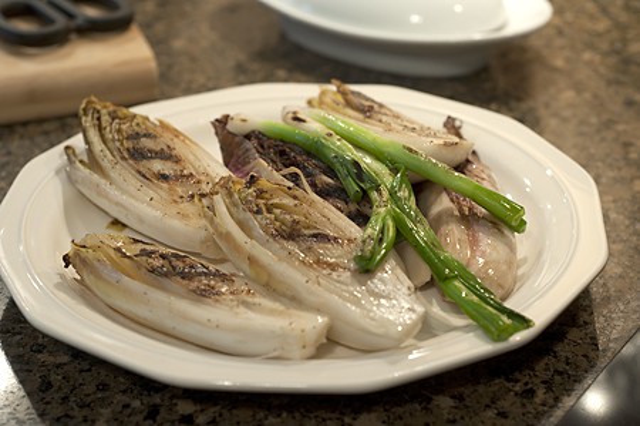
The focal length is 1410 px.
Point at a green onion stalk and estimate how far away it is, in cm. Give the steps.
Location: (398, 220)
Opposite edges: (285, 114), (512, 334)
Size in the image = sqrt((512 - 285)^2 + (334 - 114)^2) = 316 px
True size ≈ 17.4 cm
Depth = focal length * true size / size in the image = 1410 * 17.4 / 316 = 77.6 cm
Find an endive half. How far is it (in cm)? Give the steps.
Location: (192, 299)
Opposite edges: (67, 254), (317, 345)
Size in the image = sqrt((317 - 67)^2 + (345 - 254)^2) = 266 px
True size ≈ 13.8 cm
Depth = focal length * true size / size in the image = 1410 * 13.8 / 266 = 73.2 cm
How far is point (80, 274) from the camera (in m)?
0.760
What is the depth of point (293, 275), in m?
0.736
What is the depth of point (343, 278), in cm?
73.7
